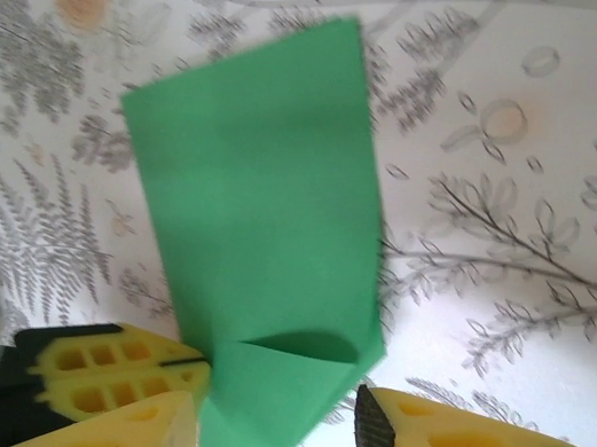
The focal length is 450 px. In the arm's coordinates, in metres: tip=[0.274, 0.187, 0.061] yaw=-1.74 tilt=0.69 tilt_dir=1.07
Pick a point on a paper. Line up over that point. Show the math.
Paper: at (264, 193)
Going straight down, the gripper lands at: (381, 326)
Offset right in the picture ≈ -0.042 m
Offset up in the picture ≈ 0.037 m
Picture right, in the arm's axes = (cos(yaw), sin(yaw)) = (cos(-1.74), sin(-1.74)) = (-0.168, -0.986)
Picture up, in the arm's axes = (-sin(yaw), cos(yaw)) = (0.986, -0.168)
Move = offset right × picture right + offset up × picture up = -0.042 × (-0.168, -0.986) + 0.037 × (0.986, -0.168) = (0.044, 0.035) m
Target = tip + move = (0.274, 0.187) + (0.044, 0.035) = (0.318, 0.222) m
Distance to move = √(0.044² + 0.035²) = 0.056 m
Lined up before the move (within 0.02 m)? 0.056 ≥ 0.02, so no
